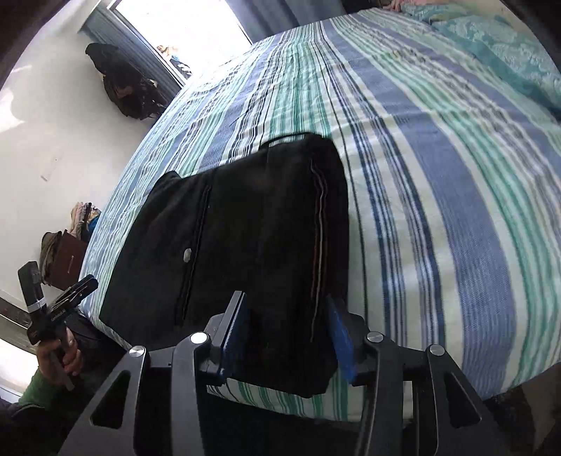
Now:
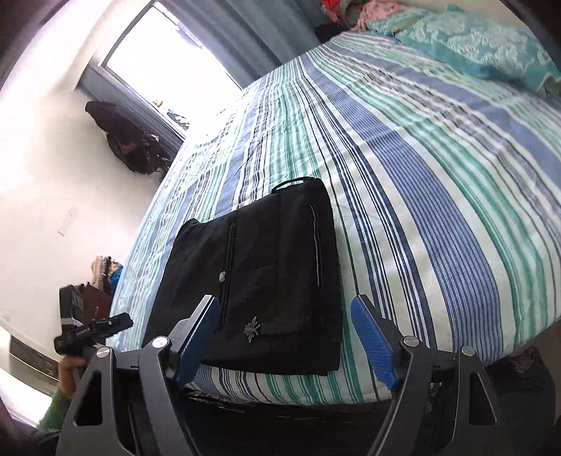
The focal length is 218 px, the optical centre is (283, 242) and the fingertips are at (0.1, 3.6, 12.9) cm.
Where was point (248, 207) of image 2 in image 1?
[232, 163]
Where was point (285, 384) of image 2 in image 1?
[260, 393]
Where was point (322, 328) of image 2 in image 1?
[309, 345]
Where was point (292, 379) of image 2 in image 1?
[269, 391]
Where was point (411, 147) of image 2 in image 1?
[445, 136]
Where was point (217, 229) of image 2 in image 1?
[193, 187]
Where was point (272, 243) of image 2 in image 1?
[253, 215]
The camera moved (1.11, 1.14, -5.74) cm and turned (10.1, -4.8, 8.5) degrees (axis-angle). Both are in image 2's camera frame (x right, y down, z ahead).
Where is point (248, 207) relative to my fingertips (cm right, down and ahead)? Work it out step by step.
In image 1: (232, 163)
Lens distortion: small
With the camera's turn undone = (232, 163) rotated by (-10.1, 4.8, -8.5) degrees = (245, 212)
Disparity in y = 212 - 207 = 5 px, too small to triangulate
Estimated depth ≈ 25.1 cm
Right of the camera ≈ -4.2 cm
Down from the camera ≈ -4.1 cm
From the fingertips = (right, down, depth) - fingertips = (-4.2, -4.1, 25.1) - (0.1, 3.6, 12.9) = (-4.3, -7.7, 12.2) cm
Between the fingers? no
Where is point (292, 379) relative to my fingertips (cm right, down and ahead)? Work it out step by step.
In image 1: (269, 391)
Lens distortion: noticeable, but triangulation still works here
With the camera's turn undone = (269, 391) rotated by (-10.1, 4.8, -8.5) degrees = (315, 455)
Disparity in y = 455 - 379 = 76 px
Pixels from centre = 455 - 242 = 213 px
Depth = (focal length × move down - pixels from centre × move ahead) / disparity = (218 × 1.14 - 213 × (-5.74)) / 76 = (248.52 - (-1222.62)) / 76 = 1471.14 / 76 = 19.4 cm
Right of the camera ≈ 0.9 cm
Down from the camera ≈ 14.3 cm
From the fingertips = (right, down, depth) - fingertips = (0.9, 14.3, 19.4) - (0.1, 3.6, 12.9) = (0.8, 10.7, 6.5) cm
Between the fingers? no
